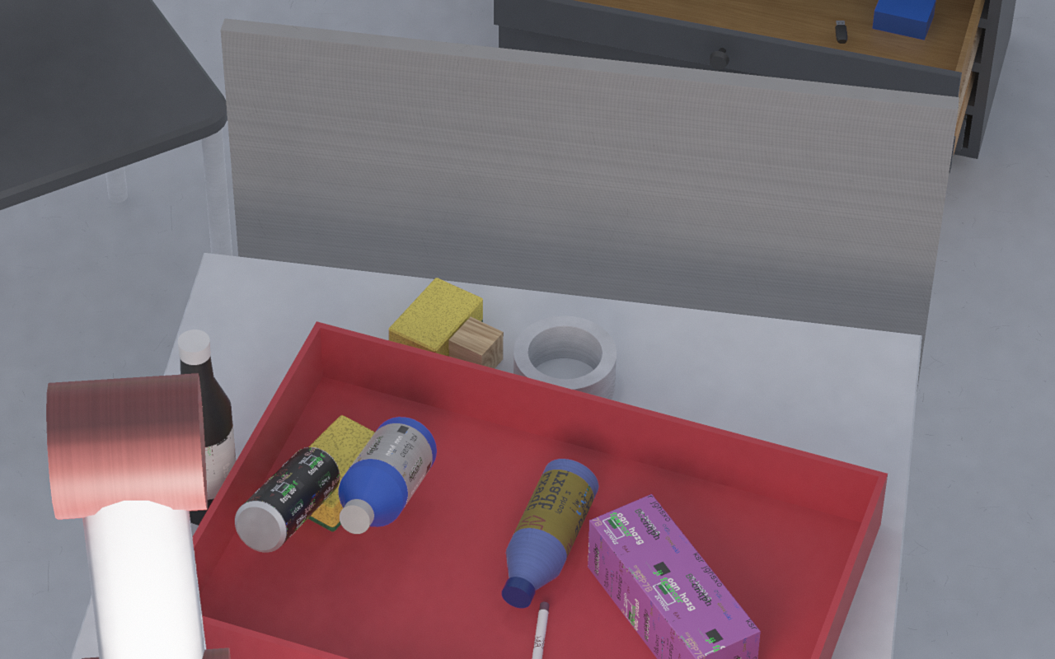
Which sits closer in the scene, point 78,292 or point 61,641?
point 61,641

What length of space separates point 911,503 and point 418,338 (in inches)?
44.34

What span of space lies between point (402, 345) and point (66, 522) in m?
1.076

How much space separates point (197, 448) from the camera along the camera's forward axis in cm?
214.5

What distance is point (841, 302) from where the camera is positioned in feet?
11.362

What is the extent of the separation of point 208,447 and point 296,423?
189 millimetres

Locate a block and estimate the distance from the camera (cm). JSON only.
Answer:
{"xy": [477, 343], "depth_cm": 316.6}

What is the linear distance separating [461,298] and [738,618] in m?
0.527

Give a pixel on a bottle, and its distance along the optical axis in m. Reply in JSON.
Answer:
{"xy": [386, 474], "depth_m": 2.926}

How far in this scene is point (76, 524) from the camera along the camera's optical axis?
4.048 metres

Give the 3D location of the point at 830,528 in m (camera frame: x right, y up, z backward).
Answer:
(0.299, -0.196, -3.045)

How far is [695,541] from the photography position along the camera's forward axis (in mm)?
3031

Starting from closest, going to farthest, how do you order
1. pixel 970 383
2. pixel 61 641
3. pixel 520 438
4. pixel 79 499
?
pixel 79 499 → pixel 520 438 → pixel 61 641 → pixel 970 383

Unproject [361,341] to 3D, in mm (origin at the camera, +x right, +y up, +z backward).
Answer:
(-168, -12, -3125)

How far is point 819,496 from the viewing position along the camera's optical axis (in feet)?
9.994

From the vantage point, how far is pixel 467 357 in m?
3.170

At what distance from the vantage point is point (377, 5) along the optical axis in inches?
189.05

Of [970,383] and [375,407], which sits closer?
[375,407]

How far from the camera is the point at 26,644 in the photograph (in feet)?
12.814
